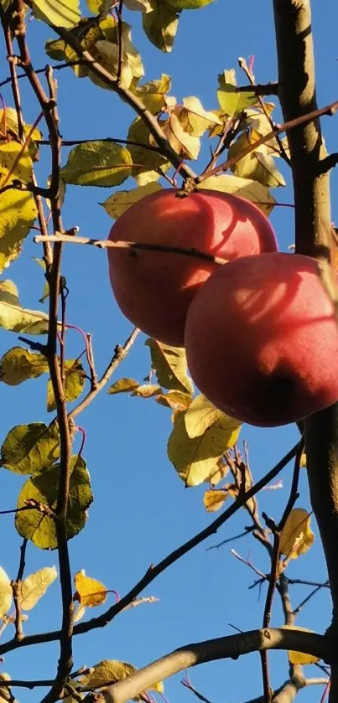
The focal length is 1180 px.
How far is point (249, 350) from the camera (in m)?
0.50
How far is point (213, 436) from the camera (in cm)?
67.4
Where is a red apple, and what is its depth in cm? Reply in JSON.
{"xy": [179, 274], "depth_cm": 53.5}
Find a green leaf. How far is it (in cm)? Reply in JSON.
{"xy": [49, 498], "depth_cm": 63.8}
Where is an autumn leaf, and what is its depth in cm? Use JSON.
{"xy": [296, 534], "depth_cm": 72.7}
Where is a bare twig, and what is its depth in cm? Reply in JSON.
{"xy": [132, 245], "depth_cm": 48.8}
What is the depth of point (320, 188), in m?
0.54
